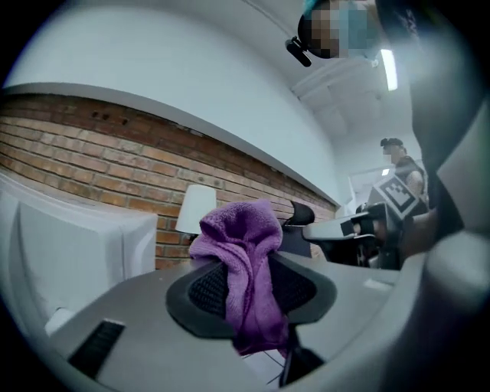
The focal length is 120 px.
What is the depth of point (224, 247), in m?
0.09
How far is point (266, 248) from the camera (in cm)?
9.8
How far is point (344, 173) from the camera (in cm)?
203.7
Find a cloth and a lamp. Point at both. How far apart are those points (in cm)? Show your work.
Cloth: pixel (240, 233), depth ≈ 9.8 cm
Lamp: pixel (200, 199), depth ≈ 40.0 cm
Offset in the image plane ≈ 16.5 cm
Depth offset = 40.0 − 9.8 = 30.2 cm
Distance = √(offset in the image plane² + depth offset²) = √(16.5² + 30.2²) = 34.4 cm
